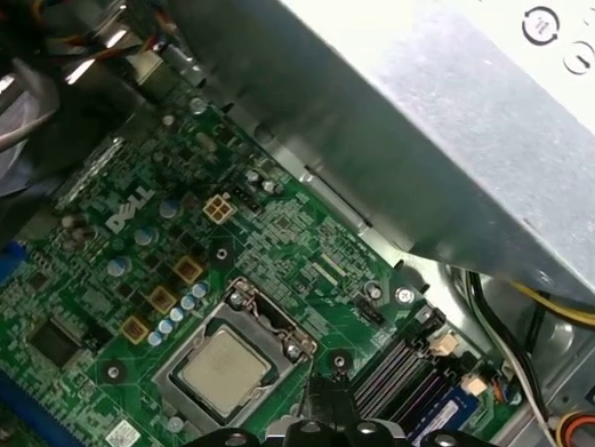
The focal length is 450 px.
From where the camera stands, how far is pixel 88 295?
0.696ft

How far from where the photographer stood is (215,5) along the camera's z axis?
105 mm

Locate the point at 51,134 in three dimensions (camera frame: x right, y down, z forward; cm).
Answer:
(-8.0, -2.9, 14.7)

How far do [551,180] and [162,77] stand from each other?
169 millimetres

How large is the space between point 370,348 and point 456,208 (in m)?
0.137

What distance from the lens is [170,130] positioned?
21.3 centimetres

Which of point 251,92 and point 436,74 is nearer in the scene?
point 436,74

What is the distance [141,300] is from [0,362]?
2.83 inches

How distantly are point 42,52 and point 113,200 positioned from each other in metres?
0.078

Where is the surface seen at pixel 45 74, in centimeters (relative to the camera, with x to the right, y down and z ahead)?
(-7.0, -4.2, 12.5)

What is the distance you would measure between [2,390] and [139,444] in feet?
0.216

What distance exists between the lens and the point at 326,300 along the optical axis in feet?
0.704

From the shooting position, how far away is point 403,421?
0.208 metres

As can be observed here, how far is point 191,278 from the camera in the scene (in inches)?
8.10

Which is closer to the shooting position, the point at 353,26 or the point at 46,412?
the point at 353,26

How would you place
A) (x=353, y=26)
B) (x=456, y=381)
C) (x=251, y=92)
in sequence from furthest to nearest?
(x=456, y=381) > (x=251, y=92) > (x=353, y=26)

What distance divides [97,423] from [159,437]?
0.097 ft

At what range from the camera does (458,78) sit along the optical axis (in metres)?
0.073

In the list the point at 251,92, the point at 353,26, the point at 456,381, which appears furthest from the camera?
the point at 456,381

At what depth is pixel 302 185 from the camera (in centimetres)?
21.5

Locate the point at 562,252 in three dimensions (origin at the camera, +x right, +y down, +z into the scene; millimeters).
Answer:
(44, 5, 73)

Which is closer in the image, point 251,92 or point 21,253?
point 251,92

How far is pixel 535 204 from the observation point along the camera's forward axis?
2.88 inches
